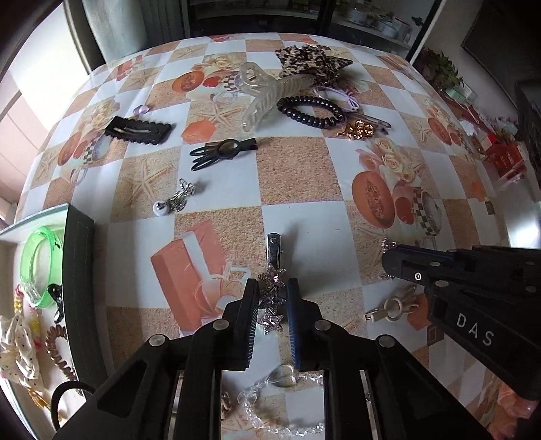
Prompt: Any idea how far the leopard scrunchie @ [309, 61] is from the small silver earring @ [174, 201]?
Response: Approximately 17.2 centimeters

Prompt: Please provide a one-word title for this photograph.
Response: Accessories

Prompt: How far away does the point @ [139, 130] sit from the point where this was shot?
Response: Approximately 15.6 centimeters

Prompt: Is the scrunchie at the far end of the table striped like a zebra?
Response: No, the scrunchie has a leopard-print pattern rather than zebra stripes.

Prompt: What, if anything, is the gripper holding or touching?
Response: A shiny, silver-coloured ornamental item

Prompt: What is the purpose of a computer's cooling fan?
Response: A cooling fan moves air through the computer to carry heat away from its components.

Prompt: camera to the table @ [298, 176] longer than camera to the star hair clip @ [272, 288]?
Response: Yes

